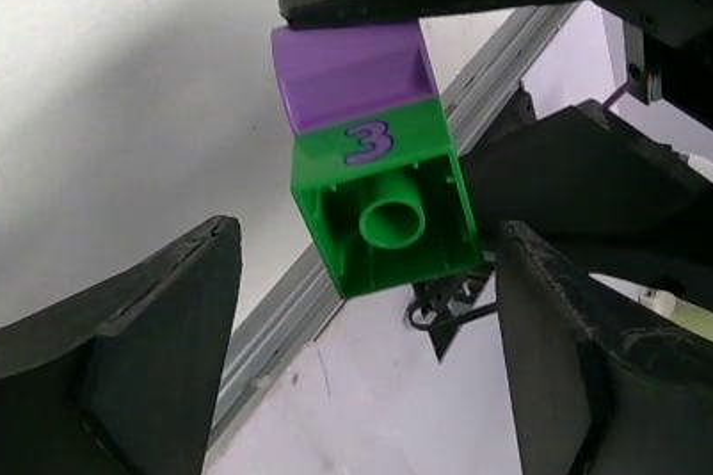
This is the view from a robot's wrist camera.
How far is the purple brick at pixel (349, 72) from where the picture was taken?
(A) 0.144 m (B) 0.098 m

A

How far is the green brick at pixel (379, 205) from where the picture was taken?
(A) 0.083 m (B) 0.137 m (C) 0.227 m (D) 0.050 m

B

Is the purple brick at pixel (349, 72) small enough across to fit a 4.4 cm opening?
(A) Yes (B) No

A

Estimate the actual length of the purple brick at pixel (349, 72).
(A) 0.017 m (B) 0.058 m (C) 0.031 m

C

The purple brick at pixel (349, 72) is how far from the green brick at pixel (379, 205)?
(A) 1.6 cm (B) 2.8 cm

B

